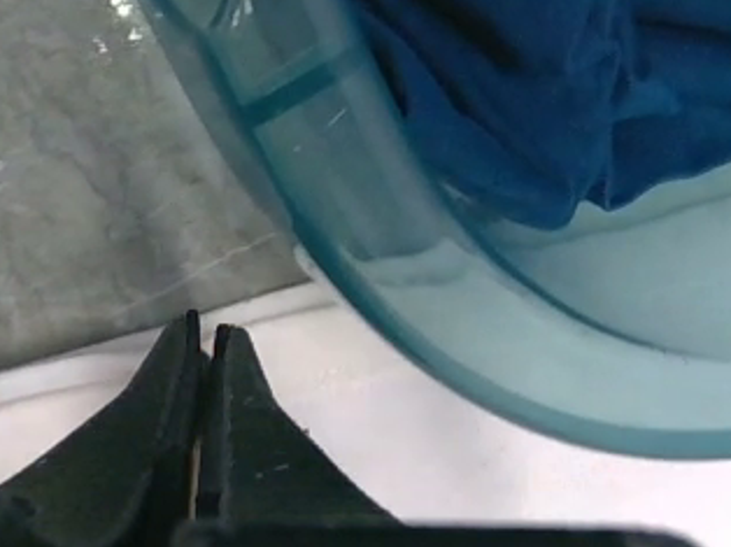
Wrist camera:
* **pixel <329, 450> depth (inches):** 8.2
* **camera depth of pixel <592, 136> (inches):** 6.3
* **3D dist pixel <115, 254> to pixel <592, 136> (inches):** 3.6
